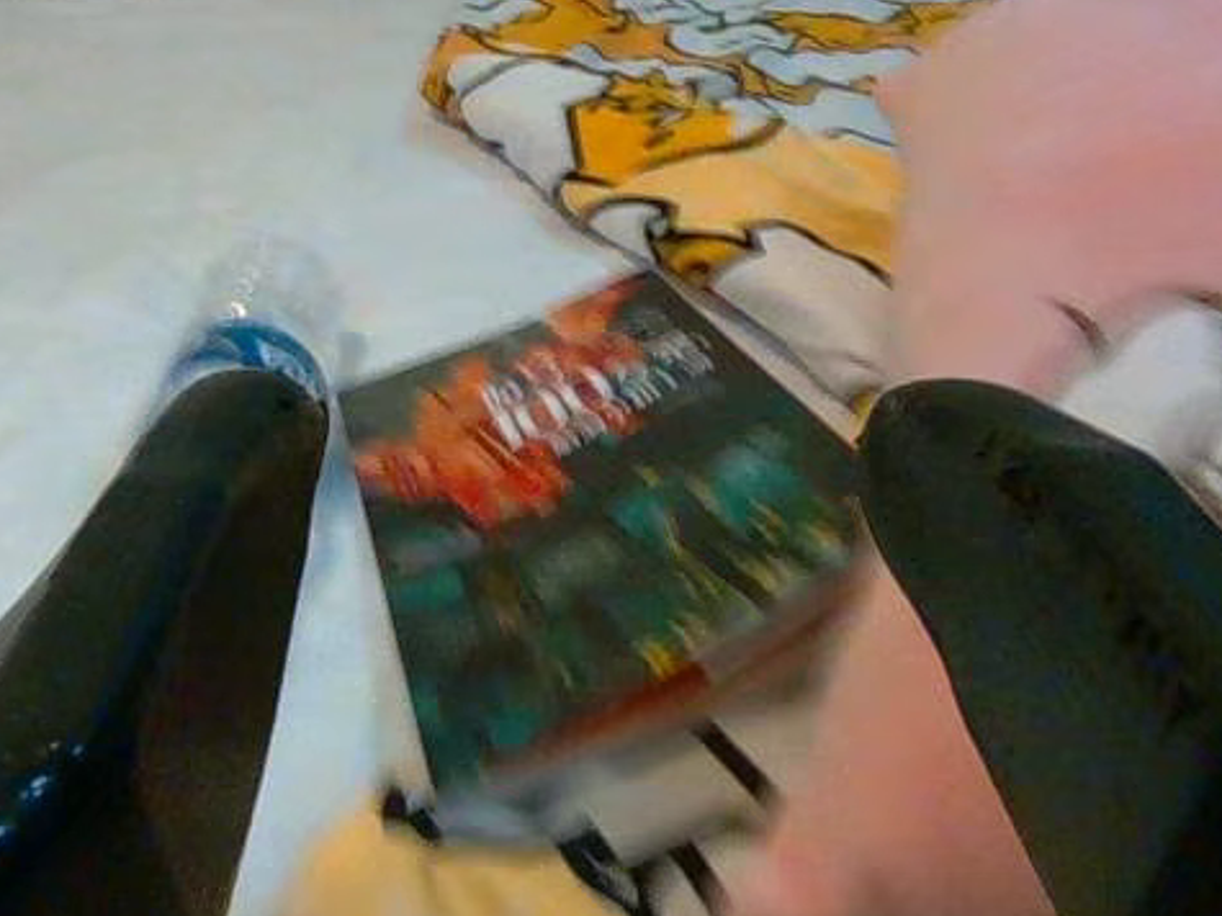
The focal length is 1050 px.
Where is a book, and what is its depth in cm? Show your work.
Location: (585, 526)
Endpoints: (390, 598), (832, 430)
Span in the image = √((832 - 390)² + (598 - 430)²) = 473 px
Physical span ≈ 14.0 cm
Depth = focal length × physical span / span in the image = 1050 × 14.0 / 473 = 31.1 cm
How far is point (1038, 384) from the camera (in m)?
0.209
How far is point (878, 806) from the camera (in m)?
0.184
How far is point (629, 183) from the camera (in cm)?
52.7
